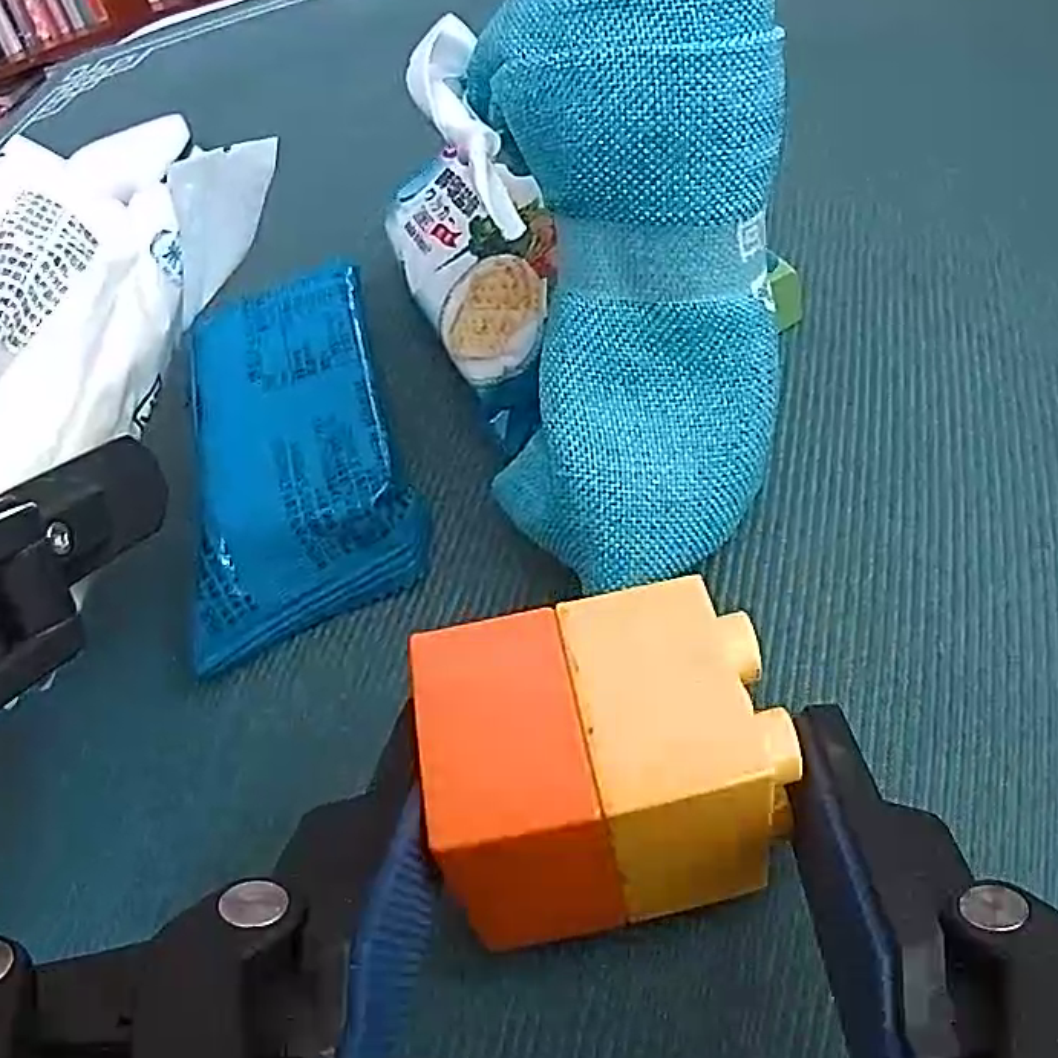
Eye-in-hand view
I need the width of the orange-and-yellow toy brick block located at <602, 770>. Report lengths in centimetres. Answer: 4.1cm
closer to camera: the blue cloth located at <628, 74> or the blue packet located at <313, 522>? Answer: the blue cloth
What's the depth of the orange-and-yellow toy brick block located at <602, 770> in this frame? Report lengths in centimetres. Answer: 9.8cm
